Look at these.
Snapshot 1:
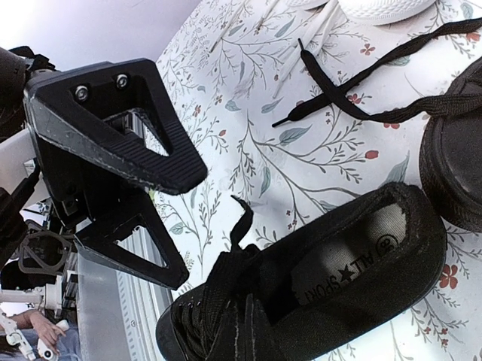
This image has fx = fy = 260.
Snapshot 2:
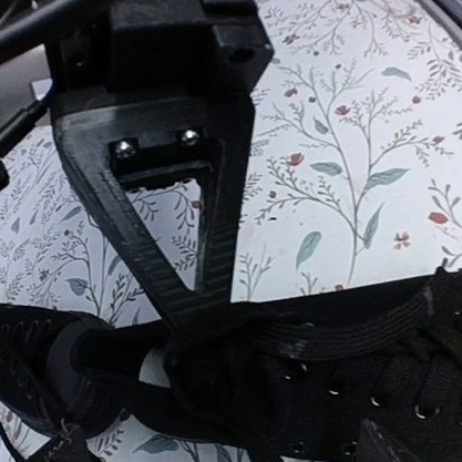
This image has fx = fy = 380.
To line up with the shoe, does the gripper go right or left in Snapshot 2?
left
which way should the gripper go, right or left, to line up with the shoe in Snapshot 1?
right
